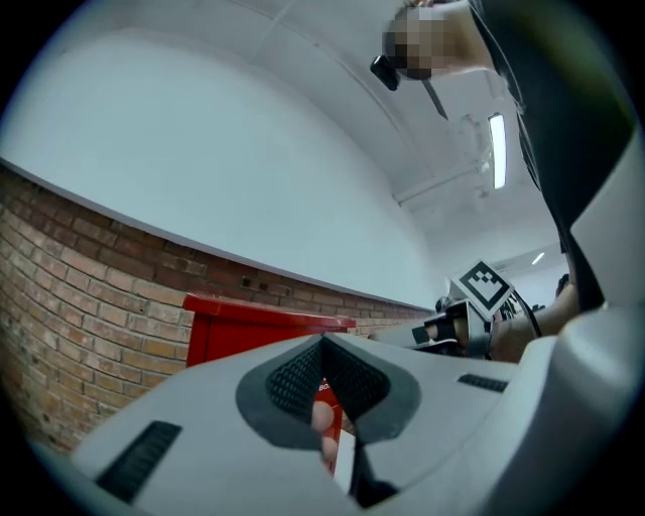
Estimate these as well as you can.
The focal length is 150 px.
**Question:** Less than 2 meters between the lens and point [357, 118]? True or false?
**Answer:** true

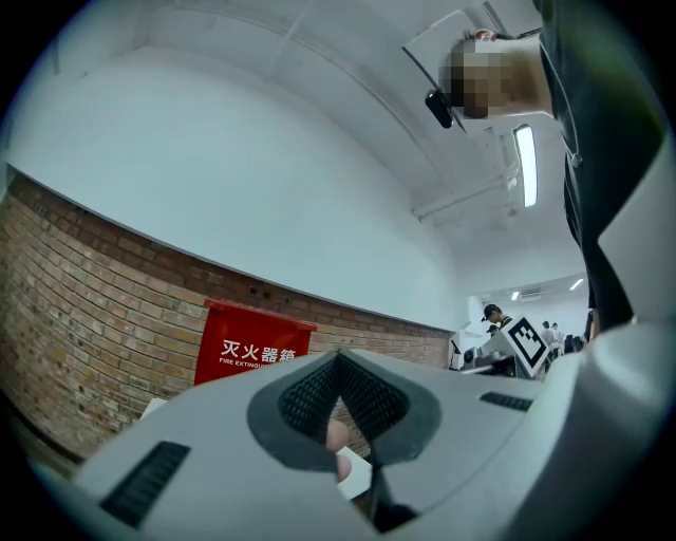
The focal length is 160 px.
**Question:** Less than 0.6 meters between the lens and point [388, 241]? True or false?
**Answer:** false

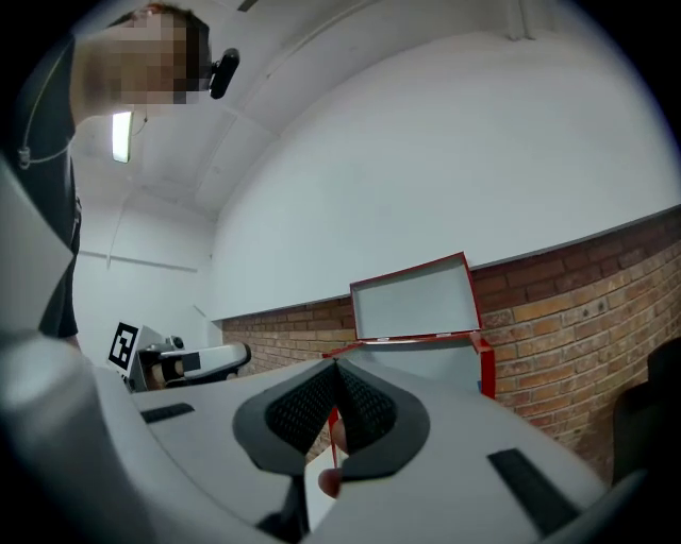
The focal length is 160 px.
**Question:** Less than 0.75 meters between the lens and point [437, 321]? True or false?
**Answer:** true

